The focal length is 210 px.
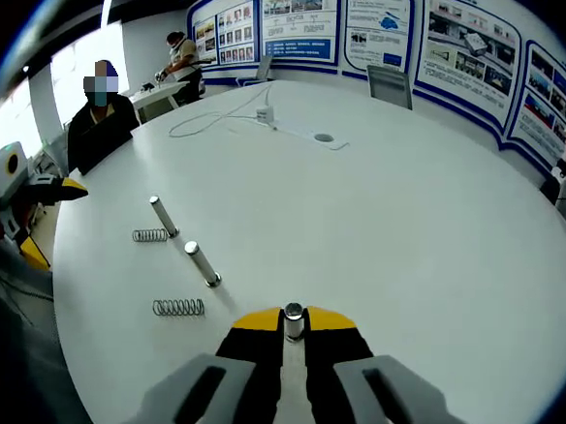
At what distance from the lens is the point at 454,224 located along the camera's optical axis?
224mm

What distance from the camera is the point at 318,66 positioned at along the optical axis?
1878 mm

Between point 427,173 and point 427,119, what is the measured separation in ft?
1.709

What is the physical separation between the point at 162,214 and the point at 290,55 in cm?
266.1

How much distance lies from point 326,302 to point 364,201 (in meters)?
0.153

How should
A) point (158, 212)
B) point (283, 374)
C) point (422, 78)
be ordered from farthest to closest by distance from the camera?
1. point (422, 78)
2. point (158, 212)
3. point (283, 374)

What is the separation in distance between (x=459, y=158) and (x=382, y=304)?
0.499 metres

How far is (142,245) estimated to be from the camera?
217mm

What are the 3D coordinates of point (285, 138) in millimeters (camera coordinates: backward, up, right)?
(-406, 153, 4)

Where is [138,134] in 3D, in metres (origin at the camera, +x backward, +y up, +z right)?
(-0.551, 0.275, -0.520)

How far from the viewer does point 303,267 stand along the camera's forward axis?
196 mm

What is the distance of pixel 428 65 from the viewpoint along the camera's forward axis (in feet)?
3.554

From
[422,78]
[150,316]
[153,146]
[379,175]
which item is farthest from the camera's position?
[422,78]

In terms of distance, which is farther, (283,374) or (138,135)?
(138,135)

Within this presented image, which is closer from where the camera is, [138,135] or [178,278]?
[178,278]

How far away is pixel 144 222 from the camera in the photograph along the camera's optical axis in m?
0.247

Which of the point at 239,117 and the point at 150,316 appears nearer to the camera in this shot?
the point at 150,316

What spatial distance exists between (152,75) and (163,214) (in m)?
4.727

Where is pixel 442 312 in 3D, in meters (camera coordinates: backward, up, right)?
(-0.142, -0.104, 0.161)

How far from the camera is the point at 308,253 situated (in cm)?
20.9

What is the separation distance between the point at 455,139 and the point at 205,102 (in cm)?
97.2

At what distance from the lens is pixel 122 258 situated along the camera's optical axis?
7.90 inches

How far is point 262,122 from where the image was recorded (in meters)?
0.467
